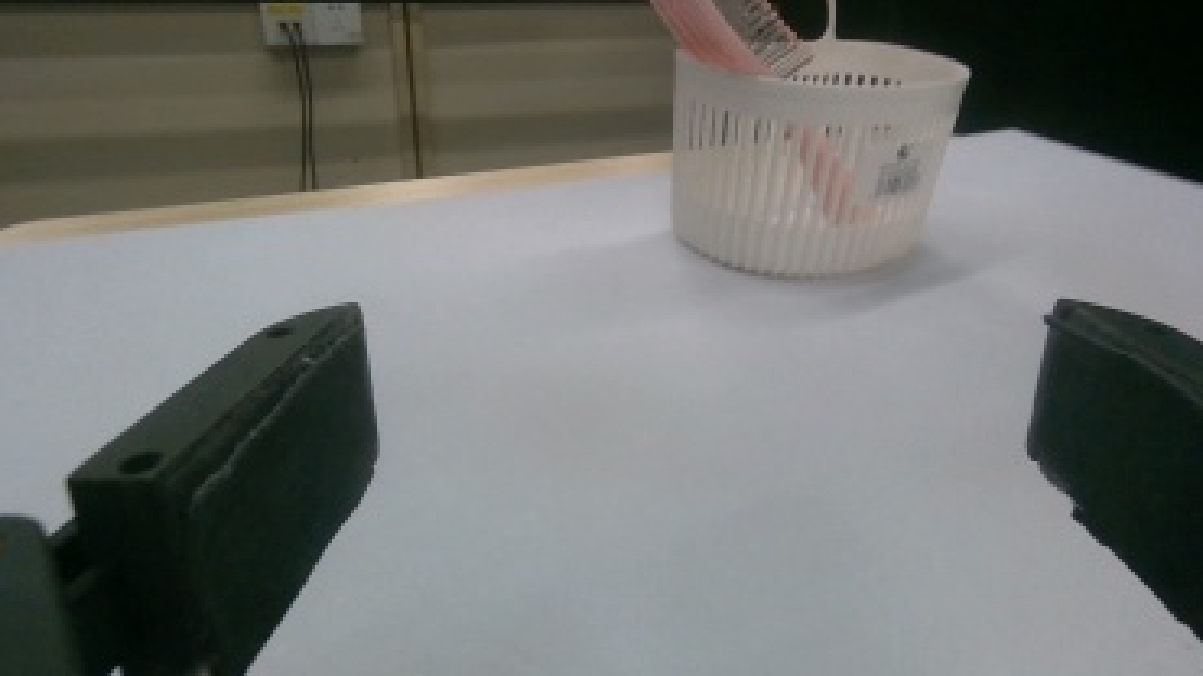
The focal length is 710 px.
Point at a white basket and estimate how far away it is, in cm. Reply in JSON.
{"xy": [811, 151], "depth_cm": 32.7}
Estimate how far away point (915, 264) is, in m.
0.39
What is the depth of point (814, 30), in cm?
144.5
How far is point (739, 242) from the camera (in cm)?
36.1
